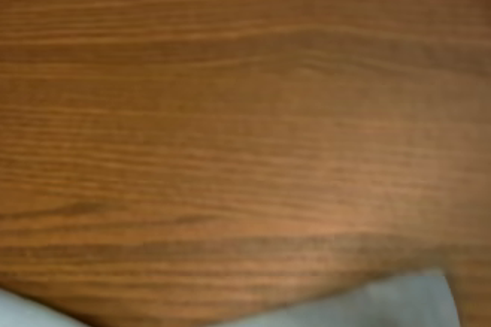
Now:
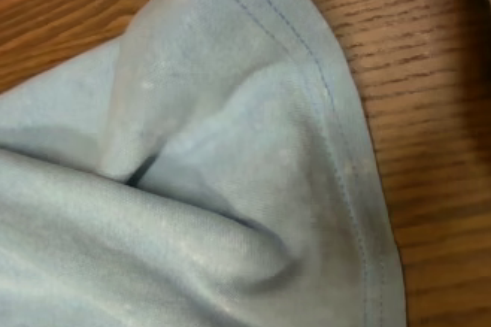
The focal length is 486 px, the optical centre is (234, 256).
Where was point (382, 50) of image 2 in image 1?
[486, 137]
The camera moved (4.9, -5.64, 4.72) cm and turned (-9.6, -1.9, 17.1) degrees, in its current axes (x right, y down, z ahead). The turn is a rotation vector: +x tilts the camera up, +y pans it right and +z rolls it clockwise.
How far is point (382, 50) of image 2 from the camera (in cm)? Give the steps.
In image 1: (486, 137)
Lens distortion: small
With the camera's turn undone = (486, 137) rotated by (9.6, 1.9, -17.1) degrees = (462, -36)
Shift in y = -36 - 50 = -86 px
Pixels from centre = -36 - 256 = -292 px
Depth = (focal length × move down - pixels from centre × move ahead) / shift = (486 × (-5.64) - (-292) × 4.72) / (-86) = (-2741.04 - (-1378.24)) / (-86) = -1362.8 / (-86) = 15.8 cm
